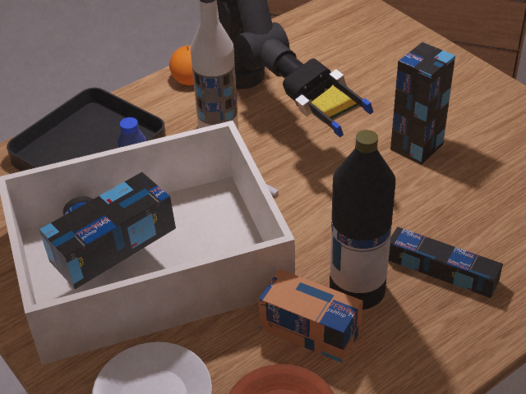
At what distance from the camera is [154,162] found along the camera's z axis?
61.73 inches

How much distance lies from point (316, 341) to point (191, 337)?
192 millimetres

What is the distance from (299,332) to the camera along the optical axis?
4.458 ft

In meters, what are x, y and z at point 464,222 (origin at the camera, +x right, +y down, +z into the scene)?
(0.339, 0.043, 1.555)

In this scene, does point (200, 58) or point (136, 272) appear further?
point (200, 58)

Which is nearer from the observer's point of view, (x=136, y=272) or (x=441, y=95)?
(x=136, y=272)

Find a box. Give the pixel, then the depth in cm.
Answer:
[422,102], 157.4 cm

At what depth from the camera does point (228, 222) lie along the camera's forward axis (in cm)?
156.9

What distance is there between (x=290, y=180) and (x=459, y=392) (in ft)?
1.663

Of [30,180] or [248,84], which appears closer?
[30,180]

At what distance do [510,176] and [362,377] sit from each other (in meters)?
0.514

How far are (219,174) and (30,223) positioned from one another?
33.4 centimetres

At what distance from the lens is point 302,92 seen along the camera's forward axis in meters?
1.569

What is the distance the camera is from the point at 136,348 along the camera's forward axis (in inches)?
53.59

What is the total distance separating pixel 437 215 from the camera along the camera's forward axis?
1.570m

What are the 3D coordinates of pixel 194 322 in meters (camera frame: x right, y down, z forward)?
(-0.105, 0.192, 1.419)

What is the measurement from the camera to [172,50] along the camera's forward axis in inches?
141.12

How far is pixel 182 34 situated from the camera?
3.660 meters
